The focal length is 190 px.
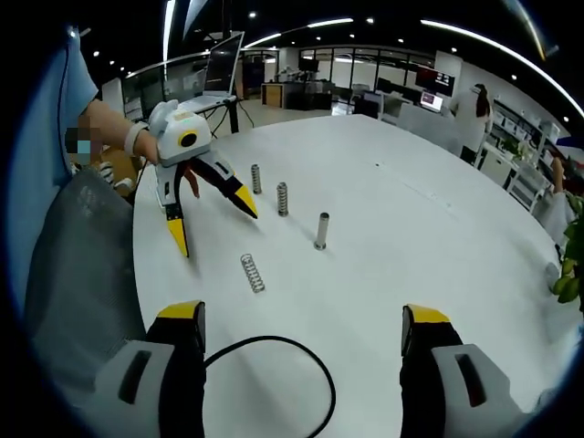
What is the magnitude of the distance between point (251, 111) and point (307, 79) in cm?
181.5

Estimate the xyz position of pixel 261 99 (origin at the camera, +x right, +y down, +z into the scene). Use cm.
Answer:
(-113.5, -368.8, 481.4)

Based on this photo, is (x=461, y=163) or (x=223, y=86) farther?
(x=461, y=163)

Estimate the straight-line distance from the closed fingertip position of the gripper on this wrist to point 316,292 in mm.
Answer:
98

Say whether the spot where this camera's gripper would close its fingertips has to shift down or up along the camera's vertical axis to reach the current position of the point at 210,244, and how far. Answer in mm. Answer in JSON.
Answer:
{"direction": "up", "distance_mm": 31}

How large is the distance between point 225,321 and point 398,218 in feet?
1.046

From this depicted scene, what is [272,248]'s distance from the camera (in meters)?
0.266

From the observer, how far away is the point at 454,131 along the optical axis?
2.453 feet

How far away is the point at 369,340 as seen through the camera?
6.84 inches

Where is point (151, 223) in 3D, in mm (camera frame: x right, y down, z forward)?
(-289, -1, 295)

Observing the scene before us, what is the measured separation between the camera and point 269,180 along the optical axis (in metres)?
0.397

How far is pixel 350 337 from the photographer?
0.586 ft

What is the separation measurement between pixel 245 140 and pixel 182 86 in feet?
19.208

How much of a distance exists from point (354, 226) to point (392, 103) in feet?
7.892

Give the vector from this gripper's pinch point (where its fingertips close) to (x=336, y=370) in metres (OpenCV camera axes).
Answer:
(0.033, 0.087, 0.026)

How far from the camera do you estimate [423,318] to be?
76 millimetres

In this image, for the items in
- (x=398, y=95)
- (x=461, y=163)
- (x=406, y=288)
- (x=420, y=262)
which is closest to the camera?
(x=406, y=288)

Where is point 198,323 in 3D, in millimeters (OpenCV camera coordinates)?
(-52, 51, 79)

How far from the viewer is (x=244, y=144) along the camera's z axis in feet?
1.829

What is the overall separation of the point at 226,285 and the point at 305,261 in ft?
0.350

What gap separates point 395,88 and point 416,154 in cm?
476.0

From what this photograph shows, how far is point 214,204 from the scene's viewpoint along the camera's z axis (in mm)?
336

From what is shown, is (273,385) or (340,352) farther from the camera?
(340,352)

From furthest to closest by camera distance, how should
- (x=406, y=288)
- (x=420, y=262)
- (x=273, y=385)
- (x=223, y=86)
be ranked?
(x=223, y=86), (x=420, y=262), (x=406, y=288), (x=273, y=385)

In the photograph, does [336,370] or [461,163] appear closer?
[336,370]

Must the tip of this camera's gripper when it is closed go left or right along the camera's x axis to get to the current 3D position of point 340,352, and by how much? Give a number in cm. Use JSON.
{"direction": "right", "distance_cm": 3.9}

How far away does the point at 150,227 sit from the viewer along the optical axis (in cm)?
28.7
